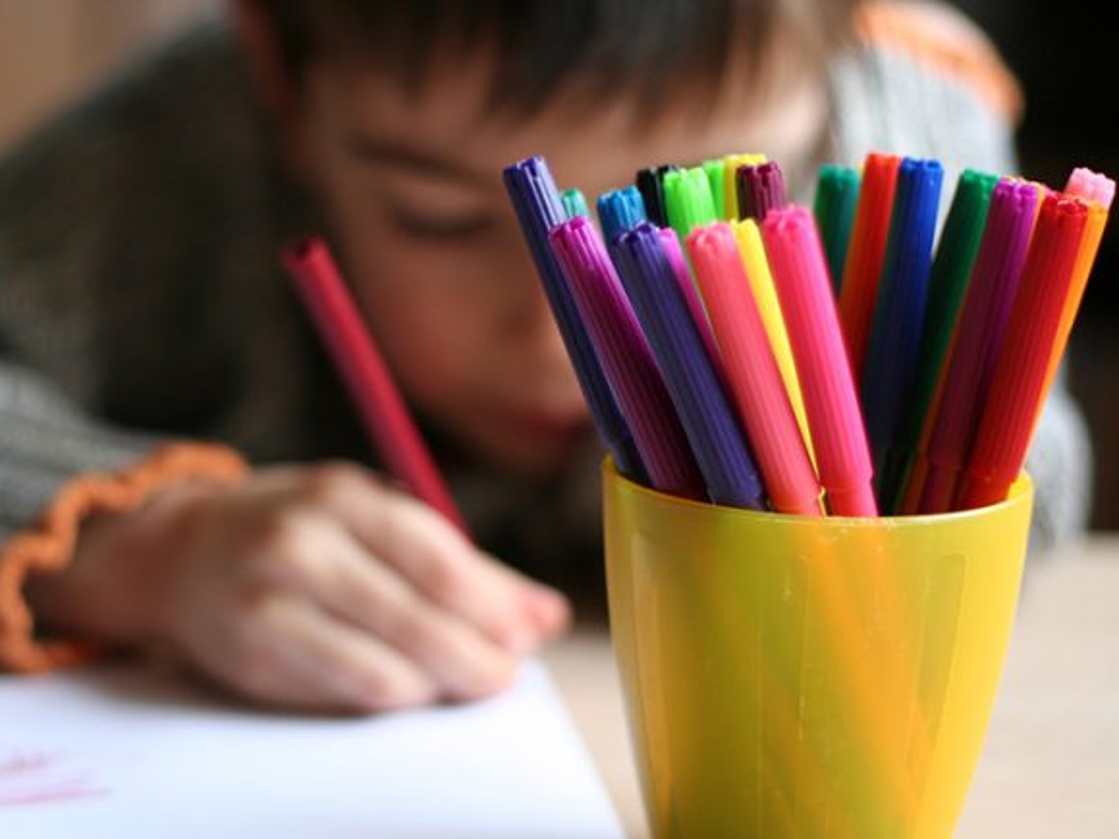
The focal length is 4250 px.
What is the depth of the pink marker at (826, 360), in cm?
82.6
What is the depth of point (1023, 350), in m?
0.83
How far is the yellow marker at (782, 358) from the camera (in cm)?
83.0
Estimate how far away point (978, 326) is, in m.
0.84
